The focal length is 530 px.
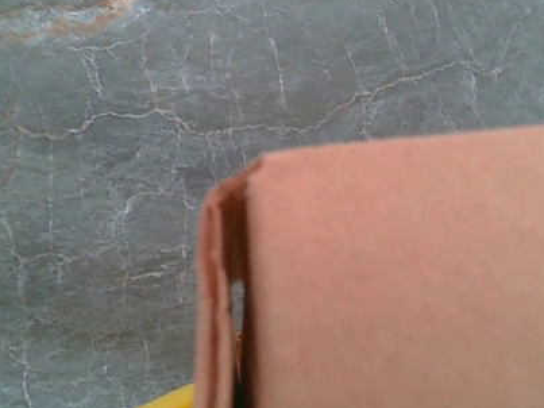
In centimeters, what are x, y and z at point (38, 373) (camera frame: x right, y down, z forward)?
(-5.9, 4.3, 12.9)

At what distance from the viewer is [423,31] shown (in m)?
0.196

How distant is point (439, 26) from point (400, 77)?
0.029m

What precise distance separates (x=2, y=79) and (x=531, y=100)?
0.620 ft

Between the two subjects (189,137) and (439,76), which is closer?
(189,137)

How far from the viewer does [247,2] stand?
16.8cm

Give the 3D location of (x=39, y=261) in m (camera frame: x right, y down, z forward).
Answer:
(-0.060, 0.015, 0.133)

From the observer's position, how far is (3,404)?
12.5 centimetres

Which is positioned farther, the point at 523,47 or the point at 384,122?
the point at 523,47

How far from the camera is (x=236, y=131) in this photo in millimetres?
160

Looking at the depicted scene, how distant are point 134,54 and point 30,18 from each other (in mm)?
29

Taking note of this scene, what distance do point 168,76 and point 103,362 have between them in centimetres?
8.2

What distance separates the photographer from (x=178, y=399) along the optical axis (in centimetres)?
8.3

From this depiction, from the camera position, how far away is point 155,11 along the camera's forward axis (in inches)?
6.10

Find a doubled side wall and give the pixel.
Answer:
[220, 346]

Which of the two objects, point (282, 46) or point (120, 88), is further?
point (282, 46)

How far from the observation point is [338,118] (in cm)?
17.5

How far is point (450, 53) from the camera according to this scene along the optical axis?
199 millimetres
